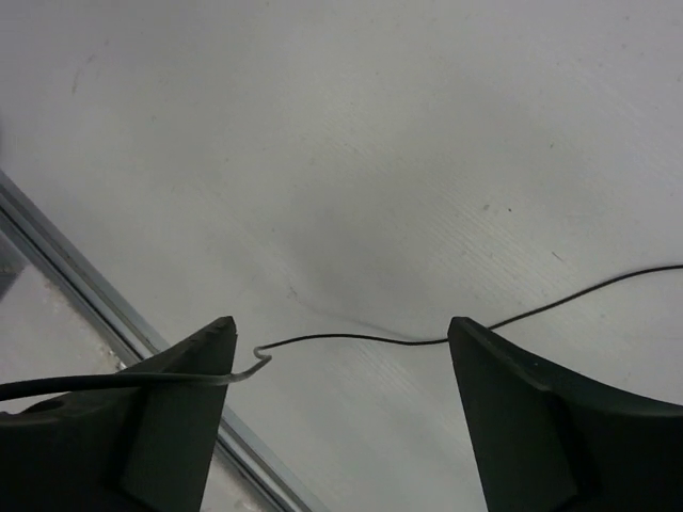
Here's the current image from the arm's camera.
is the rail seen at (86, 277) more distant from the lens than pixel (224, 338)
(yes/no)
Answer: Yes.
Tell me the distance between the camera and pixel (292, 488). Measure in cm. Tell me briefly.
Answer: 35.3 cm, roughly.
What is the true 3D distance from the rail seen at (86, 277) to pixel (224, 338) (cm)? Tell me briefly.
Answer: Approximately 34.4 cm.
Seen from the camera, which is farther off, pixel (185, 480) or pixel (52, 178)? Tell me briefly.
Answer: Looks like pixel (52, 178).
Distance from pixel (211, 233) to pixel (185, 480) (cm)? Tell me briefly.
Answer: I get 29.5 cm.
How do pixel (211, 233) and pixel (133, 426) compare, which is closer to the camera? Tell me briefly.
Answer: The nearer one is pixel (133, 426).
Guess how far pixel (461, 59) is from the lens. Measure in cm. Tell me briefly.
Answer: It's 32.6 cm away.
